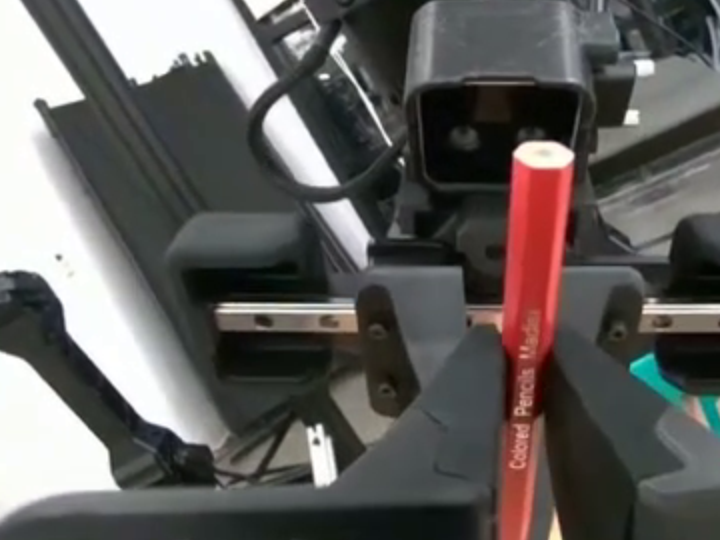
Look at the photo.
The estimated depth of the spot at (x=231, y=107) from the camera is 3562 mm.
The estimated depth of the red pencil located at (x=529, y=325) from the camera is 92 mm.
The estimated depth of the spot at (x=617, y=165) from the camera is 1002 mm.
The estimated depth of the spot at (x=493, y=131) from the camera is 172 mm.
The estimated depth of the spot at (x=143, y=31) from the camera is 3523 mm.
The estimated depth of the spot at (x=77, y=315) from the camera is 3161 mm.
